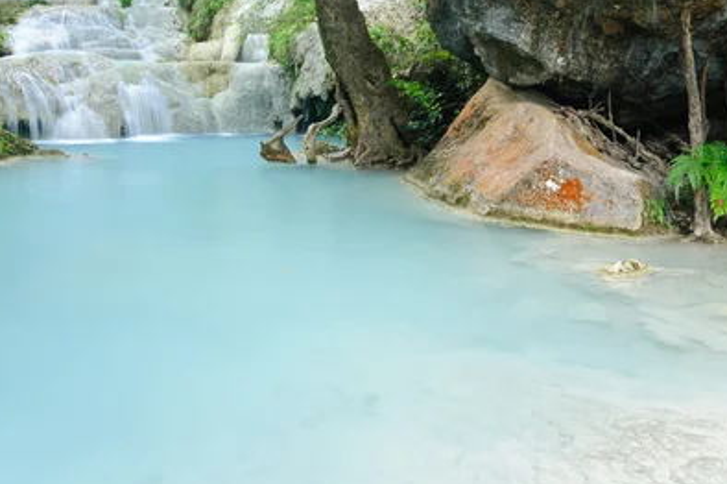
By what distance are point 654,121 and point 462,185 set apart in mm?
1996

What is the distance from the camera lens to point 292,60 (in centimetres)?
1412

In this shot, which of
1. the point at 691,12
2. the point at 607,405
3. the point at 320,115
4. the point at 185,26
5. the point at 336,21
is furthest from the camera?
the point at 185,26

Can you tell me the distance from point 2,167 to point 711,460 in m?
8.98

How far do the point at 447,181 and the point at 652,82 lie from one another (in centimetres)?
195

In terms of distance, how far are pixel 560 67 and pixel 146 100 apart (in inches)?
352

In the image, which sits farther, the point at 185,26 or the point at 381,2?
the point at 185,26

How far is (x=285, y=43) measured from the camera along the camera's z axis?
46.5 feet

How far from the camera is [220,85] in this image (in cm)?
1458

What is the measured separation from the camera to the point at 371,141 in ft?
29.6

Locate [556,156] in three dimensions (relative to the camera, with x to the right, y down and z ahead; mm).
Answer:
(1528, -690, 5931)

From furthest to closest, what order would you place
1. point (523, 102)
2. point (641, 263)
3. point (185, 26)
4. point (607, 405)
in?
point (185, 26), point (523, 102), point (641, 263), point (607, 405)

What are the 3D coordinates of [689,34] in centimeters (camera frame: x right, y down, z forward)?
(240, -155, 556)

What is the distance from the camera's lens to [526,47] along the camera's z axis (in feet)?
22.6

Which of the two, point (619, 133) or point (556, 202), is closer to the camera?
point (556, 202)

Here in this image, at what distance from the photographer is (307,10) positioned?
14733 millimetres

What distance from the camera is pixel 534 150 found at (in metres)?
6.19

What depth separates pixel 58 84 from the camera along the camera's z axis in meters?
12.5

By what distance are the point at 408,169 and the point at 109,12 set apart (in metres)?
12.3

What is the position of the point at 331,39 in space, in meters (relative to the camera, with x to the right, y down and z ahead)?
(-0.39, -2.40, 8.54)

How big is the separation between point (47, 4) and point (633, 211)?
55.2 ft

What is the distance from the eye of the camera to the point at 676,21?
5715 mm

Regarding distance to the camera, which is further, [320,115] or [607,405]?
[320,115]
